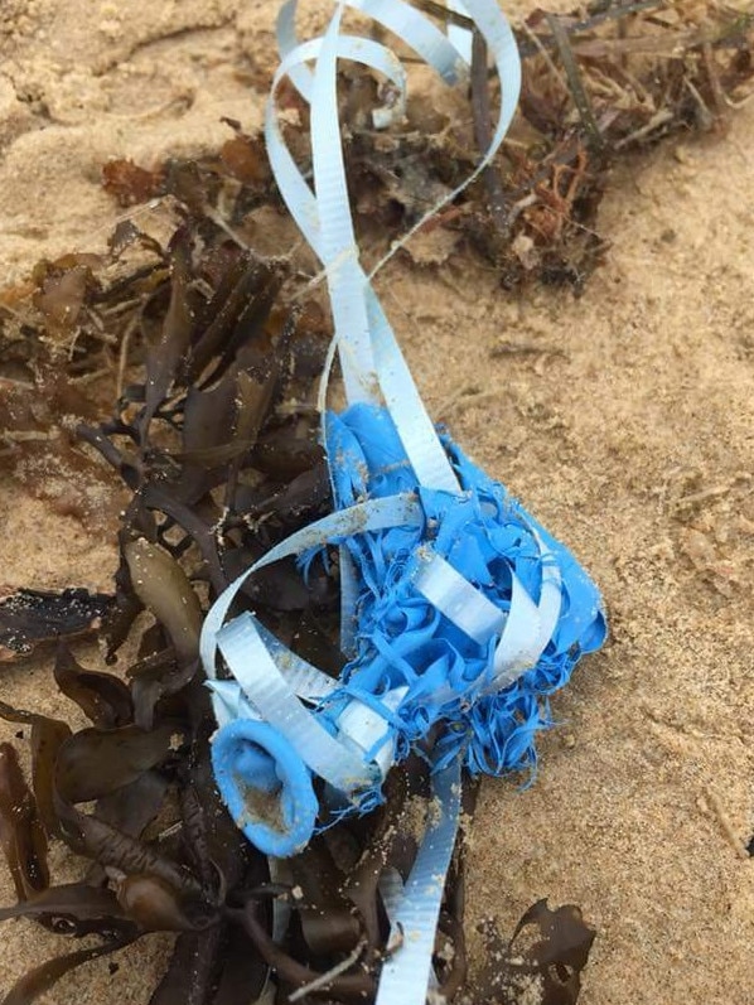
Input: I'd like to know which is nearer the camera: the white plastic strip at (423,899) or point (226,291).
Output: The white plastic strip at (423,899).
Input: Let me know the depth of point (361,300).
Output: 28.2 centimetres.
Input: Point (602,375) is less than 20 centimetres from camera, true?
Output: No.
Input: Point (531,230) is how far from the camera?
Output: 31.3 centimetres.
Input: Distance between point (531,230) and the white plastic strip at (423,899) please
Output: 14.3 centimetres.
